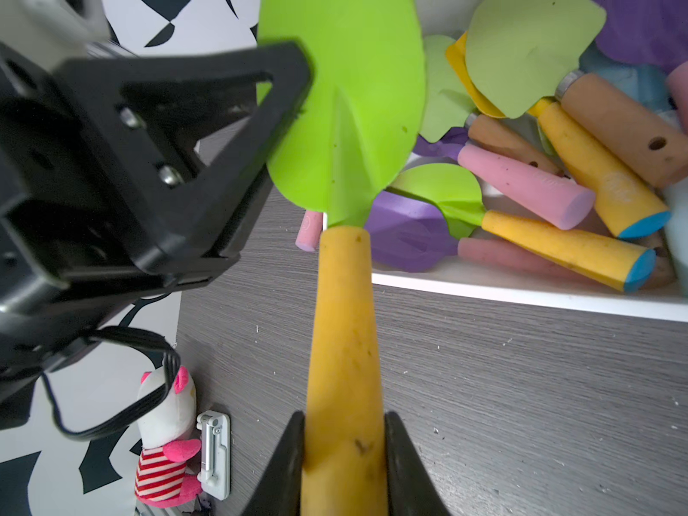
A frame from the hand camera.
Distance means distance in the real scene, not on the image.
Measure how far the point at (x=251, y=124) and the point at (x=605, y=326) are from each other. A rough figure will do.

260 millimeters

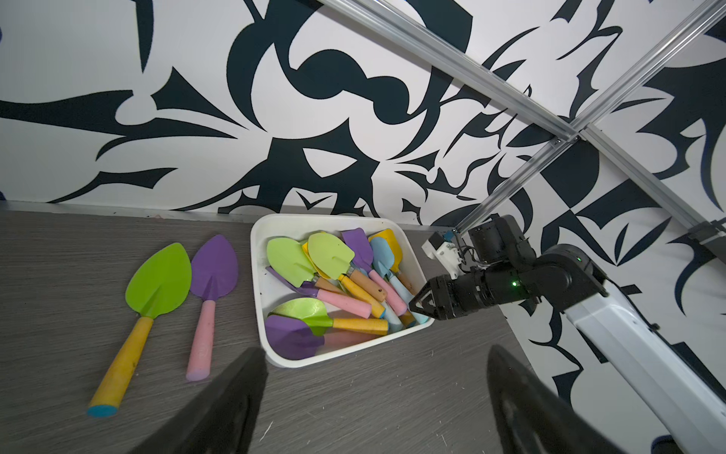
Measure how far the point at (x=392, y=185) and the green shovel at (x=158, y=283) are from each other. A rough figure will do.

499 millimeters

